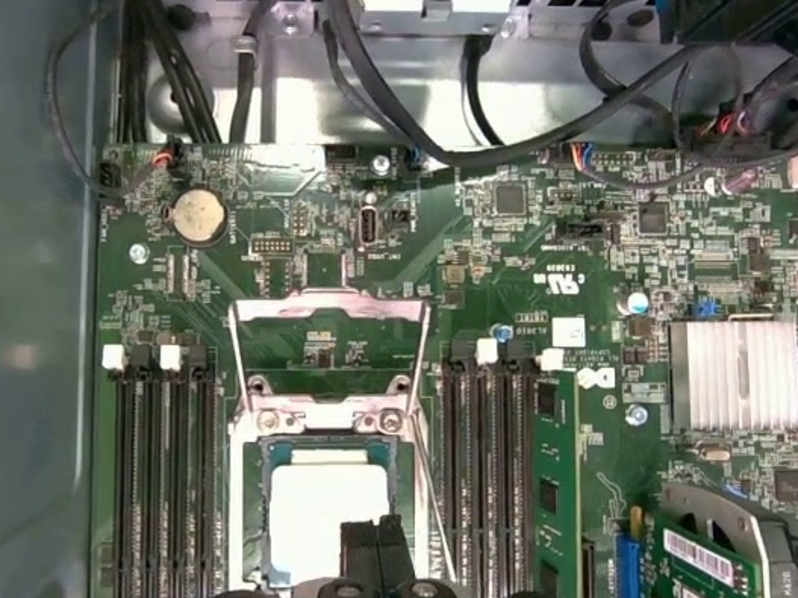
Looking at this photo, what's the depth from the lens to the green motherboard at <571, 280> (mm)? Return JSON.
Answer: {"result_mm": 238}
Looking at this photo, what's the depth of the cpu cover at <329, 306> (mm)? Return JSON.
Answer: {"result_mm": 232}
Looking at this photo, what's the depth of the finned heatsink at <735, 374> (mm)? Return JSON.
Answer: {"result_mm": 228}
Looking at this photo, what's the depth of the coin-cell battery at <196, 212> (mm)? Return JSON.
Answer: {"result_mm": 230}
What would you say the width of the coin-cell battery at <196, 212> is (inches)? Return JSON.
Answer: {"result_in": 1}
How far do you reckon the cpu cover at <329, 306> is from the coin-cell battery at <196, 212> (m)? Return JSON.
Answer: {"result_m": 0.06}
